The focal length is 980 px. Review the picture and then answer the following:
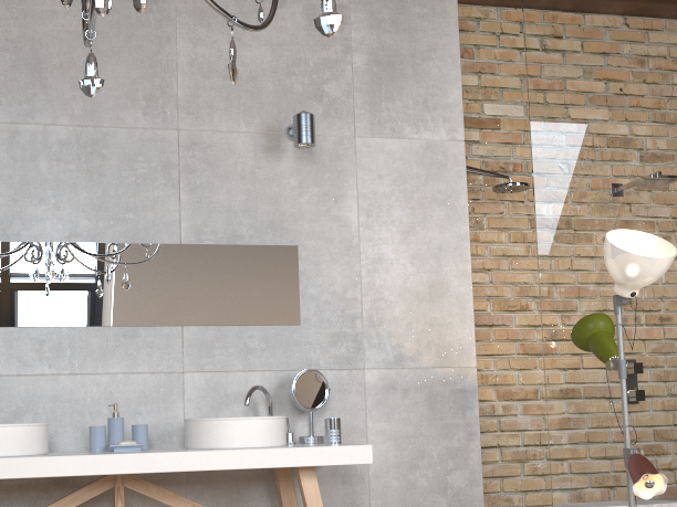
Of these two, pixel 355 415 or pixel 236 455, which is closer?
pixel 236 455

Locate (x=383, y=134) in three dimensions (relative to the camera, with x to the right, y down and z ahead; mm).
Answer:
(214, -581, 4879)

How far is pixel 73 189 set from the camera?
4357 millimetres

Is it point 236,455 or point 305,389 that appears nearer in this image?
point 236,455

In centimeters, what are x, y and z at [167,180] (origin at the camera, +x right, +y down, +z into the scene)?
(-79, -34, 450)

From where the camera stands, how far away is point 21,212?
427cm

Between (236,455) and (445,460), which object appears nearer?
(236,455)

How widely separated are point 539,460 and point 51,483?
2614 millimetres

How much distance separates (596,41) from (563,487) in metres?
1.98

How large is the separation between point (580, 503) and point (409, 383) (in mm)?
963

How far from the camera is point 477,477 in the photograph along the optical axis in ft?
15.5

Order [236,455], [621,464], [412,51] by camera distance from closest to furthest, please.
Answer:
[236,455] → [621,464] → [412,51]

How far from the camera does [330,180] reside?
475 cm

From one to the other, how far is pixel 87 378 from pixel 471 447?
186cm

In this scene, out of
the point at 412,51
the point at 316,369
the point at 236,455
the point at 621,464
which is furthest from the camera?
the point at 412,51

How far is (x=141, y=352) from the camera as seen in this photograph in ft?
14.2

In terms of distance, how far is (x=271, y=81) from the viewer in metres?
4.74

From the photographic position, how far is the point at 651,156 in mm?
4567

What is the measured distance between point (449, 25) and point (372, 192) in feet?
3.21

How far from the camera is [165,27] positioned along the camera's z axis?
4622mm

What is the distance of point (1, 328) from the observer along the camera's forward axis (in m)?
4.16

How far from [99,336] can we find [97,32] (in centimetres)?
141

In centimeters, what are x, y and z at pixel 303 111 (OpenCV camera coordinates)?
(-16, -65, 456)
